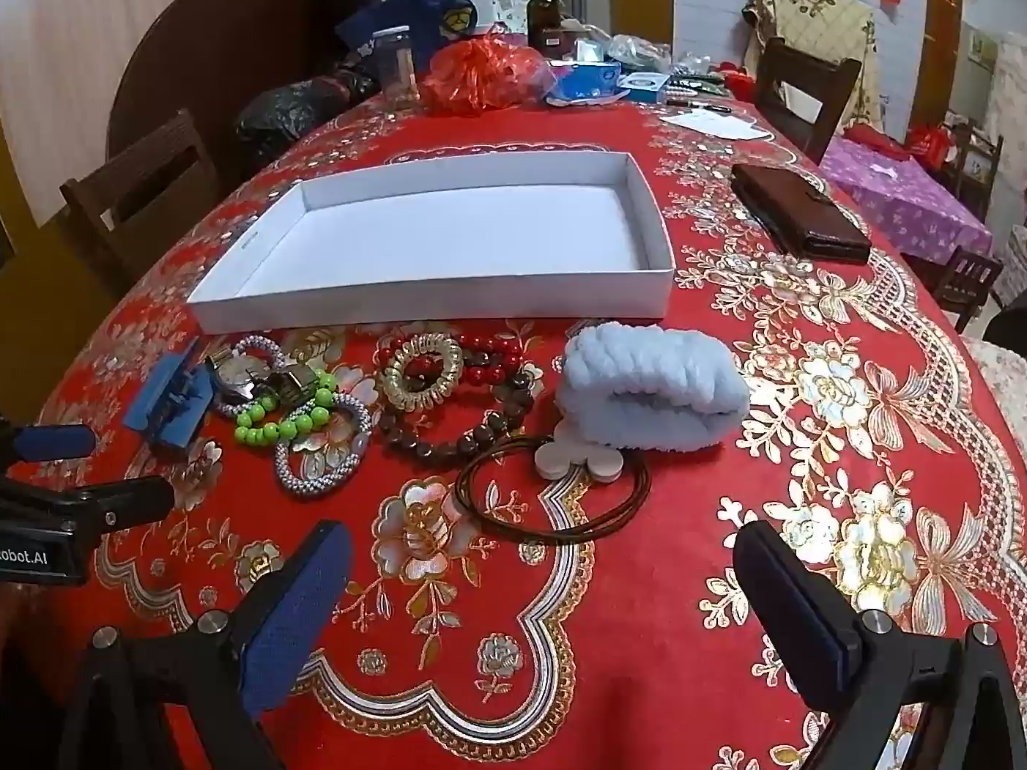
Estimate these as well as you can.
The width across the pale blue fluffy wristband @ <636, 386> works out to 5.1cm.
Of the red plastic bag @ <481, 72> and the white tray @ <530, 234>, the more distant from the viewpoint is the red plastic bag.
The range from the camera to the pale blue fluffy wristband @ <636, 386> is 16.8cm.
